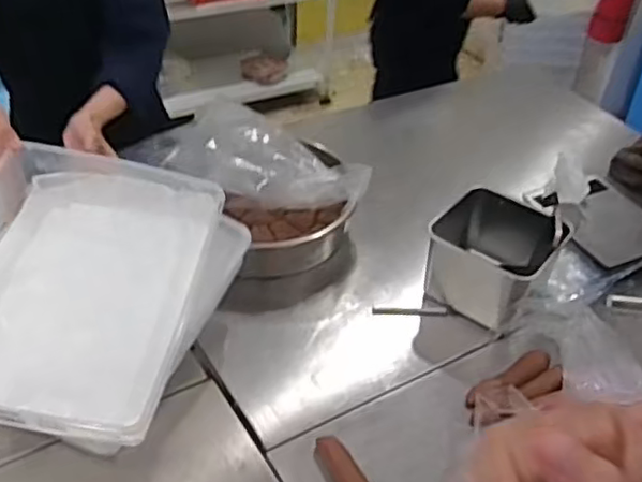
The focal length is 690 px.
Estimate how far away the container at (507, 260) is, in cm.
107.5
